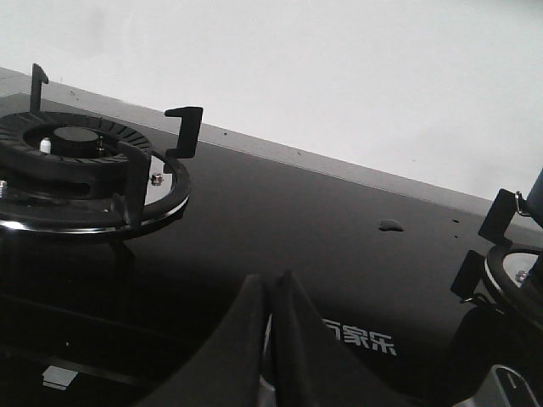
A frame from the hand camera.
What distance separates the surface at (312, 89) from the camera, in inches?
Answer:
21.5 in
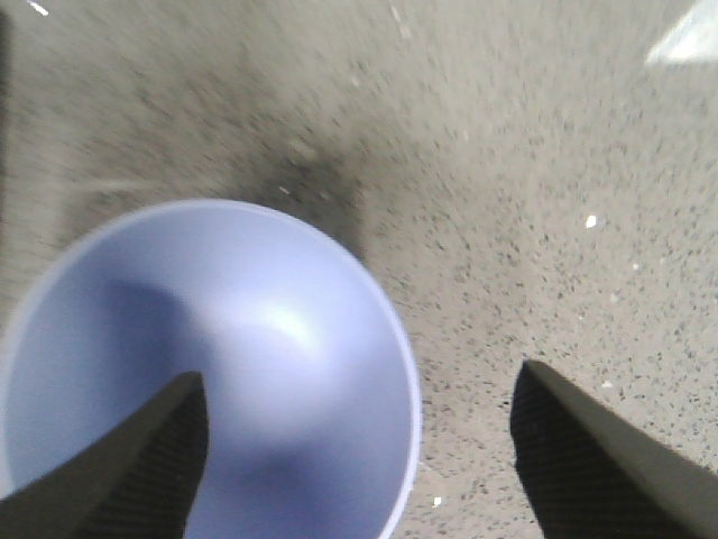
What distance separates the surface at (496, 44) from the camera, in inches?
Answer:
11.2 in
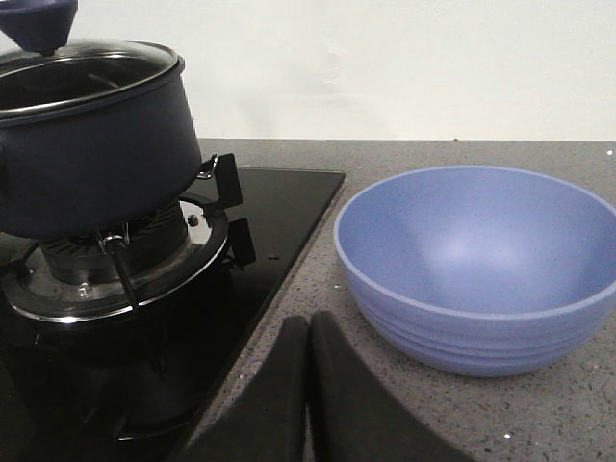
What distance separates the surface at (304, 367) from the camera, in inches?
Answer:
3.5 in
